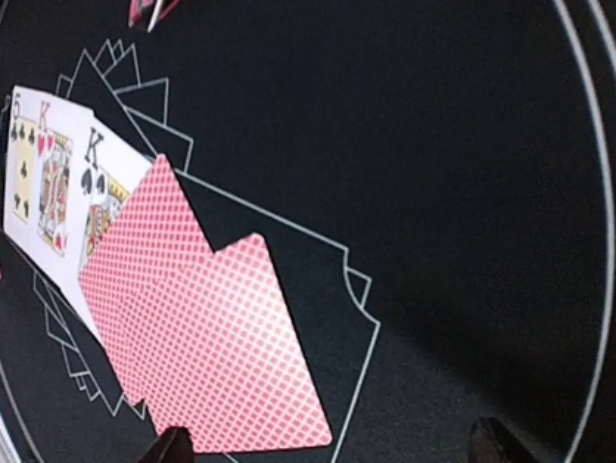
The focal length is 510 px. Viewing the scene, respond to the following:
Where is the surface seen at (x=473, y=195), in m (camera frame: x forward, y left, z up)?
(0.104, -0.035, 0.007)

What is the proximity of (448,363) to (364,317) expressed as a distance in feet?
0.079

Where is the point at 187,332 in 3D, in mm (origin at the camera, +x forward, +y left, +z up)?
(167, 41, -34)

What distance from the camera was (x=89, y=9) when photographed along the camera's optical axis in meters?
0.199

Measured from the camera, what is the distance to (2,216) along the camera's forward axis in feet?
0.913

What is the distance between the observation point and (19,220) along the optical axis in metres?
0.258

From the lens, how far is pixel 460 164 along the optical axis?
0.345 feet

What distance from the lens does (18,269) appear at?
26.6cm

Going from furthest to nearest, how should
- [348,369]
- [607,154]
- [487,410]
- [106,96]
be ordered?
[106,96] → [348,369] → [487,410] → [607,154]

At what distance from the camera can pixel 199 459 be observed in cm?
17.3

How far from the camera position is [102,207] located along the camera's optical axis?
196 mm

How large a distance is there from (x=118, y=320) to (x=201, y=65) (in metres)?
0.107

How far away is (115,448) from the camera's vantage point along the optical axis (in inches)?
8.38

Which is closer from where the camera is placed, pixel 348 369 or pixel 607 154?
pixel 607 154

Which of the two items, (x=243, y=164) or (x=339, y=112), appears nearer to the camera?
(x=339, y=112)

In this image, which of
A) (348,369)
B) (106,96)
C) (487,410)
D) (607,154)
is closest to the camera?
(607,154)

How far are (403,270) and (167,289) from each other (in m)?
0.090

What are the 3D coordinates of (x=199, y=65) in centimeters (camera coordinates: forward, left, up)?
(15.4, 3.5, 5.2)

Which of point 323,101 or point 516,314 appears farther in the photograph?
point 323,101

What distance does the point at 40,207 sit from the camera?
0.777 feet

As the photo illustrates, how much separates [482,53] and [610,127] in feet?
0.103

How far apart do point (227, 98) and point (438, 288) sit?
0.271ft

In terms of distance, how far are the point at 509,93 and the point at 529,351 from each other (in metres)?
0.054
